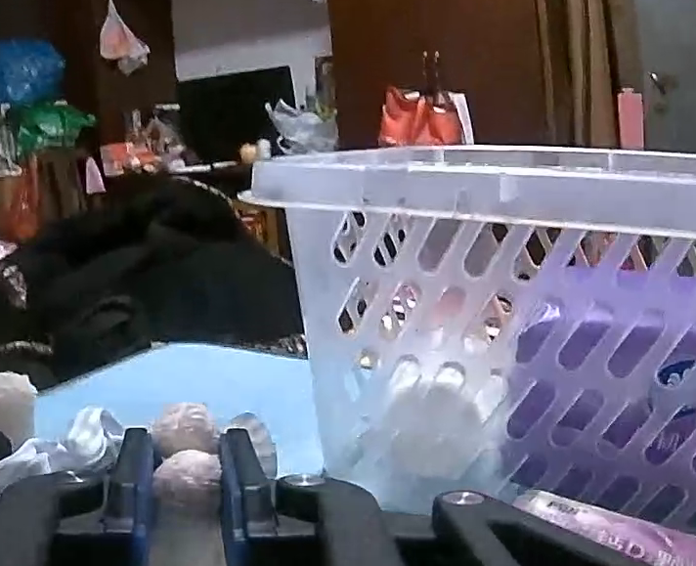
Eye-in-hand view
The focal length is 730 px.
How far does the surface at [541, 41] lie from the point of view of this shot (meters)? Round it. Looks like 2.3 metres.
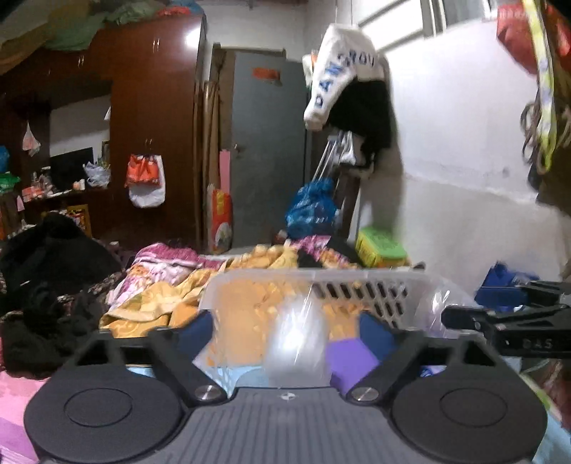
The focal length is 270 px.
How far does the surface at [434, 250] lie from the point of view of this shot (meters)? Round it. Looks like 1.0 metres.
